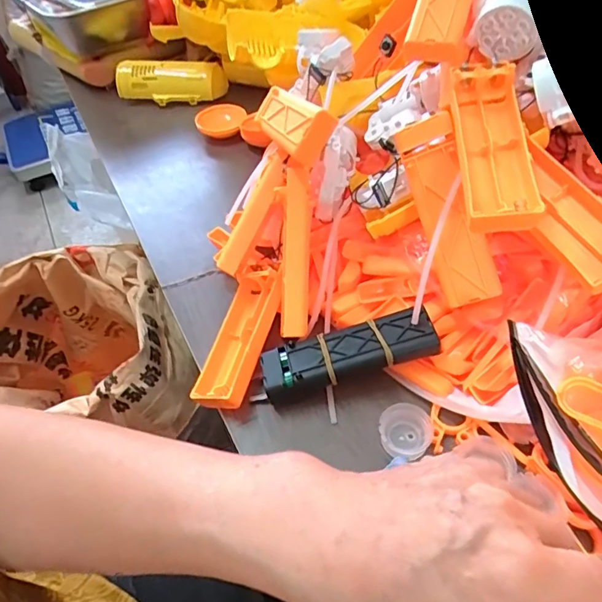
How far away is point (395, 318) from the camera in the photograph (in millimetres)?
302

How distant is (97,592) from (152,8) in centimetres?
62.6

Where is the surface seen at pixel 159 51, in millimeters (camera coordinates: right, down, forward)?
(-186, -328, 638)

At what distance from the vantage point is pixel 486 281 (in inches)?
11.03

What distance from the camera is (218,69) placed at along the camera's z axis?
1.929ft

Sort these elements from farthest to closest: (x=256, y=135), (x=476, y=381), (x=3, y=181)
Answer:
(x=3, y=181)
(x=256, y=135)
(x=476, y=381)

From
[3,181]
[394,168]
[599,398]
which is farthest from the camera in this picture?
[3,181]

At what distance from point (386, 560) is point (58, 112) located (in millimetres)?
2161

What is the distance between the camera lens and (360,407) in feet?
0.998

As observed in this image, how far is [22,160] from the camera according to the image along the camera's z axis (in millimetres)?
1772

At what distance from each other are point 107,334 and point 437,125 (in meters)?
0.789

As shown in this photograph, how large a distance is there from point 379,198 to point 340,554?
8.81 inches

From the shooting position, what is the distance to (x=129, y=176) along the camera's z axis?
1.626 ft

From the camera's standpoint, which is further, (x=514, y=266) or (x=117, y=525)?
(x=514, y=266)

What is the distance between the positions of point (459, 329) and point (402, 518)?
0.162 metres

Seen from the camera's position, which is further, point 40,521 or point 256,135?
point 256,135

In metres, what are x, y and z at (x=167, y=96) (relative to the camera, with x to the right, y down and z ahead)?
(-0.164, -0.251, 0.598)

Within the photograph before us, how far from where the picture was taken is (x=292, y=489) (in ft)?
0.599

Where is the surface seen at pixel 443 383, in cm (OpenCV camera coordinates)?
(8.8, 5.1, 29.9)

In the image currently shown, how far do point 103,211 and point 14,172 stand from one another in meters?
1.143

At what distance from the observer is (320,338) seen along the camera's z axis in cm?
30.3

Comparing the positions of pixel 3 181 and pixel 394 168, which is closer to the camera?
pixel 394 168

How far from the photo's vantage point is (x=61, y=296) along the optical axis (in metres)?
0.745
